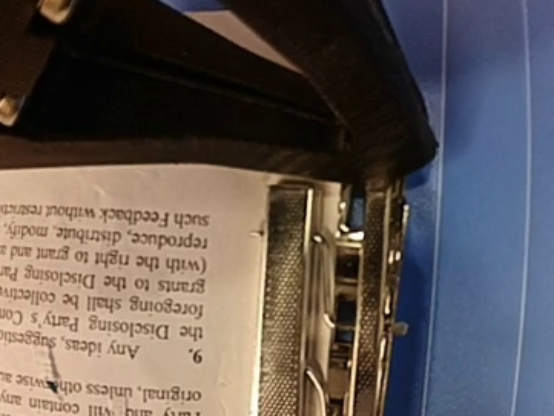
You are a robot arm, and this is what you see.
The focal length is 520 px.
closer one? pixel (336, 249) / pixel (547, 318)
Pixel (547, 318).
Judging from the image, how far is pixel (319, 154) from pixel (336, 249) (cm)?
Around 1.8 cm.
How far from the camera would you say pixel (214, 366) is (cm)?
Around 9.4 cm.
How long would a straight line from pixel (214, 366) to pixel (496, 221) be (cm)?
Around 5.6 cm.
